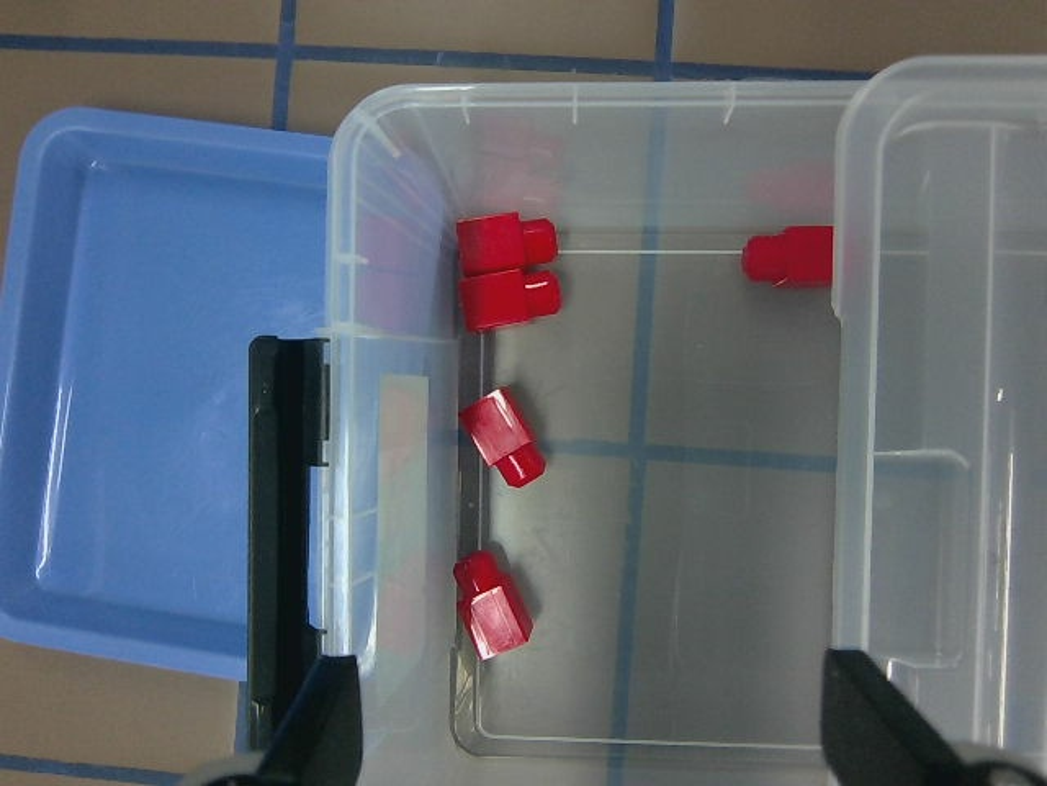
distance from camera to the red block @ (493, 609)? 43.9 cm.
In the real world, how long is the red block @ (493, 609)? 5.8 cm.
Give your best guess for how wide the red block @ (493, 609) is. 3.6 cm.
